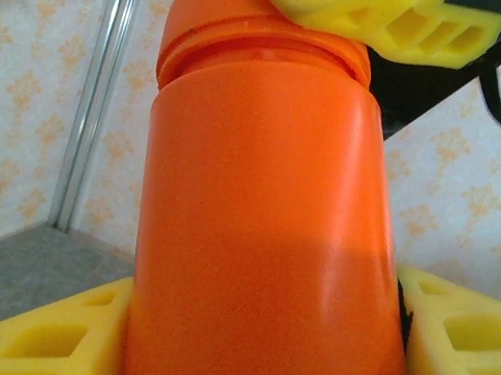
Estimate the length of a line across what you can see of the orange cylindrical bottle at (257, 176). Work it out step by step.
Real span ≈ 4.6 cm
Opposite edges: (145, 176), (383, 176)
Apparent span = 383 − 145 = 238 px
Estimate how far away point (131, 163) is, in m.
0.693
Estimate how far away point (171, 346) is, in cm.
6.1
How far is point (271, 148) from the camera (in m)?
0.069
